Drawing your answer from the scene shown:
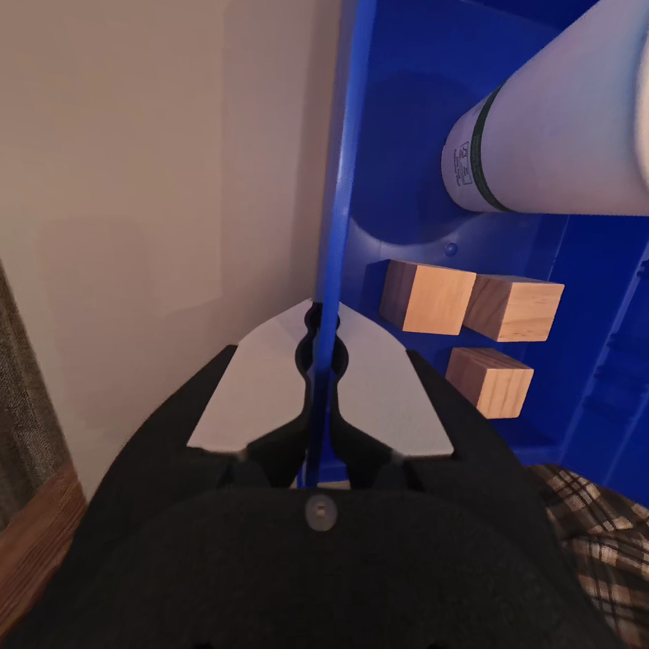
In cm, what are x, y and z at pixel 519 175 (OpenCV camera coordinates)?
(8.5, -6.5, 11.8)

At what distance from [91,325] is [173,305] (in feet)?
0.160

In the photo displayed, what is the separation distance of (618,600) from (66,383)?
53.8 centimetres

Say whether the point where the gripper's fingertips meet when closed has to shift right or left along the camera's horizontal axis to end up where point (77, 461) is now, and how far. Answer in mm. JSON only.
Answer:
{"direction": "left", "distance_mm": 169}

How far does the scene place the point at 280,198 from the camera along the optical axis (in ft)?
0.537

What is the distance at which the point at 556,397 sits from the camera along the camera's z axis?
20.4 cm

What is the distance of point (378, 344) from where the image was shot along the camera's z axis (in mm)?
97

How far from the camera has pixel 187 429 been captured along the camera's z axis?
0.067 metres

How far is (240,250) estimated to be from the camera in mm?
167

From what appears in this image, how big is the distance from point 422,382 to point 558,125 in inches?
4.04

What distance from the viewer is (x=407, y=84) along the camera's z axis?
155 mm

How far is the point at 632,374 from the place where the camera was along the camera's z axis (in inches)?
6.56

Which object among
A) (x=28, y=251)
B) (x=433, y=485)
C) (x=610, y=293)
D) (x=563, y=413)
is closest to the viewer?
(x=433, y=485)

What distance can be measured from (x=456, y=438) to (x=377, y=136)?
0.166 m

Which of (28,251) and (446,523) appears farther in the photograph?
(28,251)

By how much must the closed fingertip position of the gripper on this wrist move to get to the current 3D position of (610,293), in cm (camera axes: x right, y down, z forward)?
(18.5, -1.0, 3.2)

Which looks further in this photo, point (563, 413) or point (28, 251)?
point (563, 413)

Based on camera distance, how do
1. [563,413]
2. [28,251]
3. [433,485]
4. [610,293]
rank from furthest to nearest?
[563,413], [610,293], [28,251], [433,485]

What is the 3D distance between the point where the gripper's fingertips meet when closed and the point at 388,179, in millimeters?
92

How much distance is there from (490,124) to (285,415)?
0.155 m

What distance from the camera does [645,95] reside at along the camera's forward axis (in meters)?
0.072

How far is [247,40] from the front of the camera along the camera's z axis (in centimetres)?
13.9

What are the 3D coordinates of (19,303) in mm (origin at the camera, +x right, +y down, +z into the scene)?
(-172, -12, 154)

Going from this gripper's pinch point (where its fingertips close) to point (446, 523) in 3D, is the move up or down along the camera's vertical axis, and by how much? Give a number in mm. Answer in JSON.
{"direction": "down", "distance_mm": 45}

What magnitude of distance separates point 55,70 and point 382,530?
22.3 centimetres

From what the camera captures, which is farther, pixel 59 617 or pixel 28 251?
pixel 28 251

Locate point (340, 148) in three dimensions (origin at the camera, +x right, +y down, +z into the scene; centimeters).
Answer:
(0.5, -5.1, 7.9)
